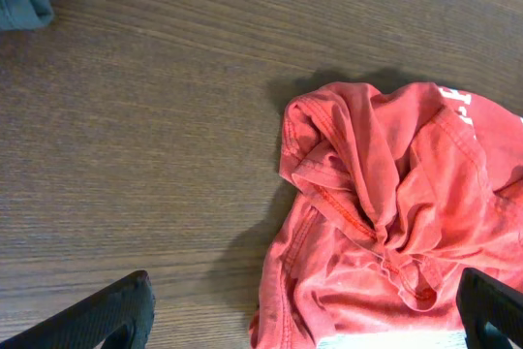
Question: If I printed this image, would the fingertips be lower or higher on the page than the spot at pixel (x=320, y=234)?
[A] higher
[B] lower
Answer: [B]

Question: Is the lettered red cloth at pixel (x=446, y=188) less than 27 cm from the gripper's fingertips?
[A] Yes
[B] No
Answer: [A]

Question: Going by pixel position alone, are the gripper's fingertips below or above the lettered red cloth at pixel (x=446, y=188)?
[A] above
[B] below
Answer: [B]

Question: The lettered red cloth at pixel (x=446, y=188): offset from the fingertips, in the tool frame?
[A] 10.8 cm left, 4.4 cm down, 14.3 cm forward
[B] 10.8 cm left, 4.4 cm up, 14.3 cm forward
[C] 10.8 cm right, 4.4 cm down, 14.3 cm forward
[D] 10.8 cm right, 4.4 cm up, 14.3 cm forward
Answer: [C]

